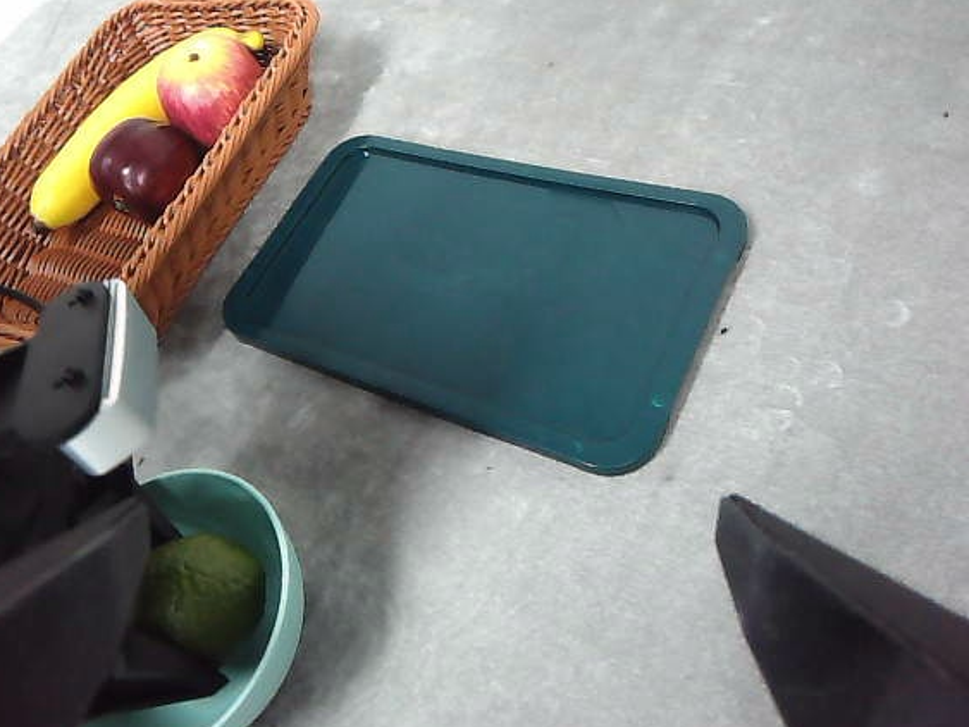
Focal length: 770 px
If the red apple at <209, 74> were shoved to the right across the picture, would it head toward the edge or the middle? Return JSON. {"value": "the middle"}
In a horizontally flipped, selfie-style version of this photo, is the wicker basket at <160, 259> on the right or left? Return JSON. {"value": "right"}
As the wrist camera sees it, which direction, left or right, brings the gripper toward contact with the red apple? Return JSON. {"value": "left"}
